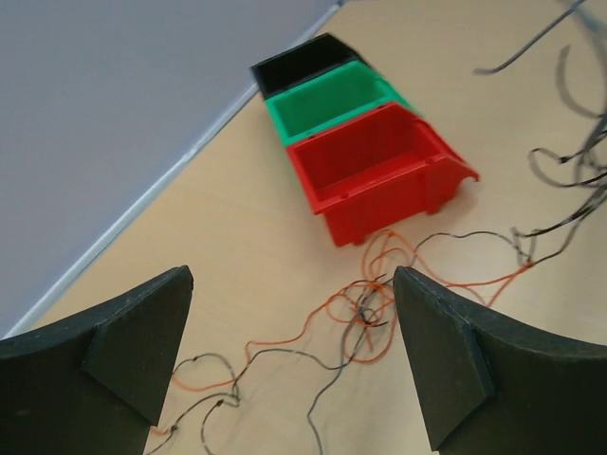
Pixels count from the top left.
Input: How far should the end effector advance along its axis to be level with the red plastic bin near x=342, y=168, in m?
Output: 0.281 meters
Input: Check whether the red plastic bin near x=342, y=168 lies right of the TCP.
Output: yep
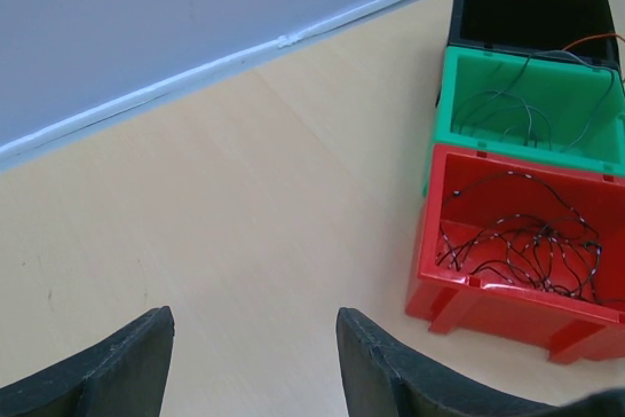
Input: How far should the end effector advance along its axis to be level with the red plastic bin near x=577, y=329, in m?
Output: 0.069 meters
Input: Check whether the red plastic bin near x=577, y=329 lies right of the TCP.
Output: yep
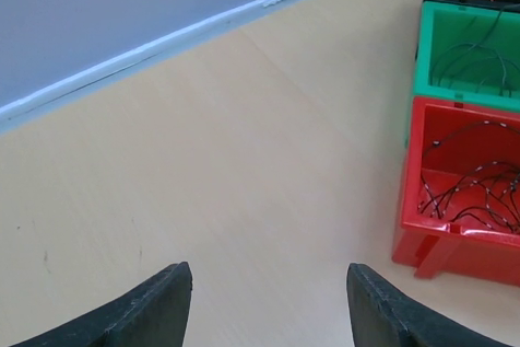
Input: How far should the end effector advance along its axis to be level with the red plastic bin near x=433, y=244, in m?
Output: 0.096 meters
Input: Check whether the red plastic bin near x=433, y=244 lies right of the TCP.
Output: yep
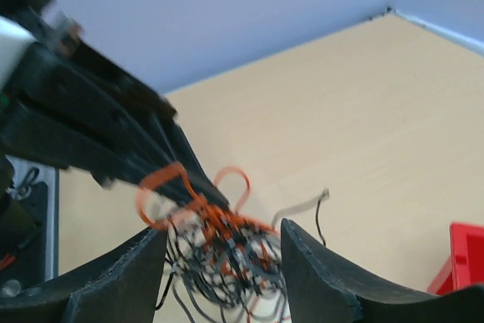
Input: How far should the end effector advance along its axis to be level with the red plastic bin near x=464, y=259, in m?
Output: 0.032 meters
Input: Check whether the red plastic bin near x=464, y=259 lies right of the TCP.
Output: yep
